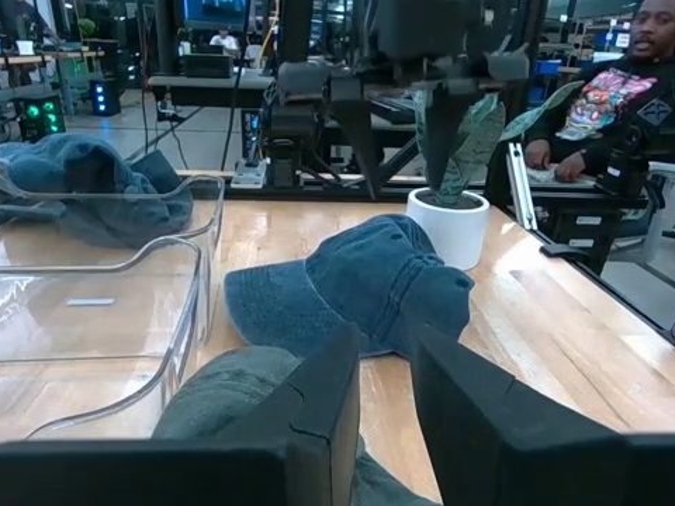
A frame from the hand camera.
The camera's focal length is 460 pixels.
**Give me the depth of the surface at column 544, row 197.**
73.5 cm

**Compare the surface at column 38, row 104 with the surface at column 339, row 201: which one is closer to the camera?**
the surface at column 339, row 201

**How far from the surface at column 191, row 42 is the surface at column 41, row 406?**
98.4 cm

**Please determine how far apart the surface at column 38, row 104 and the surface at column 10, row 131 are.**
31.8 cm

**Give me the range from the camera to the surface at column 10, row 131.**
352.8 cm

**Which has the larger distance to the camera, the surface at column 41, row 406 or the surface at column 191, row 42?**
the surface at column 191, row 42

**Distance from the surface at column 544, row 197 to the surface at column 467, row 194?**
22.7 cm

**Check whether the distance from the camera to the surface at column 467, row 194 exceeds 40 cm. (Y/N)**
Y

